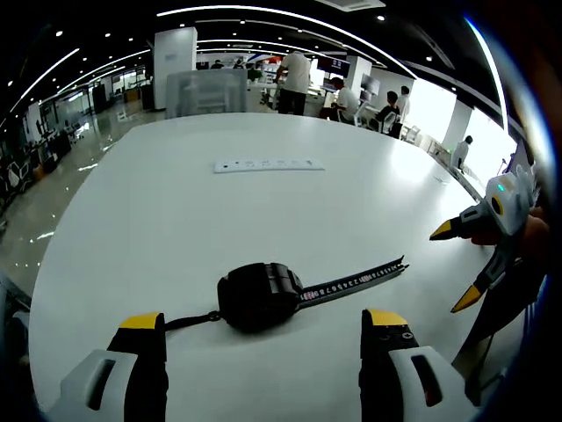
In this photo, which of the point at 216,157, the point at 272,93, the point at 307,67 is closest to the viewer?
the point at 216,157

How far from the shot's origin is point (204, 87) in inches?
30.09

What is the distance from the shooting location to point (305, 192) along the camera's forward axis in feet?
1.28

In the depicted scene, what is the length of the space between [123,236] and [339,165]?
56.6 cm

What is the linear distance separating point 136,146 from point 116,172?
6.86 inches

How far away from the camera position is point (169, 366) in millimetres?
144

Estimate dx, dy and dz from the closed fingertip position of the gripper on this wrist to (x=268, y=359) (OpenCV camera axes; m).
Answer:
(-0.005, 0.096, 0.055)

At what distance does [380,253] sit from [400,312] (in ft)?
0.38

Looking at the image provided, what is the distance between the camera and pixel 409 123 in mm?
3335

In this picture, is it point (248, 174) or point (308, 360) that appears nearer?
point (308, 360)

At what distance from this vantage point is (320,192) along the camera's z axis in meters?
0.40

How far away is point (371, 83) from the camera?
286.7 centimetres

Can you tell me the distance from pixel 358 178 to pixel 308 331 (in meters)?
0.43

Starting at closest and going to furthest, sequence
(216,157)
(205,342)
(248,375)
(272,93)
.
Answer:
(248,375)
(205,342)
(216,157)
(272,93)

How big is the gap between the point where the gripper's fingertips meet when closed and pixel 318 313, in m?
0.13

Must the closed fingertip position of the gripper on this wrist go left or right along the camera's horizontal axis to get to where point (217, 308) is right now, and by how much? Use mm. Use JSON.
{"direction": "left", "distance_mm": 68}

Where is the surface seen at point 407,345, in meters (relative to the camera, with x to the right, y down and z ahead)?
(0.066, 0.058, 0.055)

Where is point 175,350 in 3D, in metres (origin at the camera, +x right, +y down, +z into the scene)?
(-0.110, 0.149, 0.159)

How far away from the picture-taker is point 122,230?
26.0cm

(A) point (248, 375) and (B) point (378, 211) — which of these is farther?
(B) point (378, 211)

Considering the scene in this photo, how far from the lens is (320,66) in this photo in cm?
265.6

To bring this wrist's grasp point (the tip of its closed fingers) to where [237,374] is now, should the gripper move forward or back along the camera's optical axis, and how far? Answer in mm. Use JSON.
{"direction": "forward", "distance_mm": 38}

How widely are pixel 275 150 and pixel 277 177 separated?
145 mm

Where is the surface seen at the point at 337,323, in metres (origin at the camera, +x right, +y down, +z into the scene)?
(0.089, 0.132, 0.206)

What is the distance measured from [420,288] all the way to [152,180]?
606 mm

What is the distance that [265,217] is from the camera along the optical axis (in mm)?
323

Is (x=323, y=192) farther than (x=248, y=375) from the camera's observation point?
Yes
